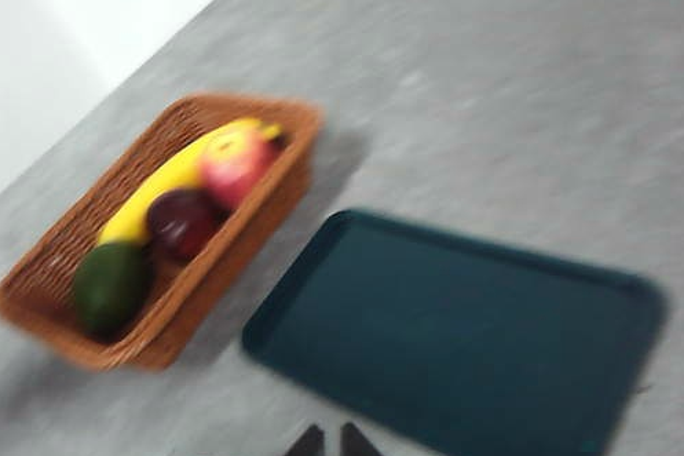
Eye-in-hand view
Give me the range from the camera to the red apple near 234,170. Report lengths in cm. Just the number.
51.8
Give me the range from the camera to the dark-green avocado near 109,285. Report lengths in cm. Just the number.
50.9
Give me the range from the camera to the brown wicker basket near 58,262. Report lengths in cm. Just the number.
56.9
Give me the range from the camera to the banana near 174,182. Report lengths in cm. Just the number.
56.2
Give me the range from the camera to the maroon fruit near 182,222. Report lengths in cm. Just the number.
51.4
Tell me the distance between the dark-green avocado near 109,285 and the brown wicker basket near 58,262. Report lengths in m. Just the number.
0.093
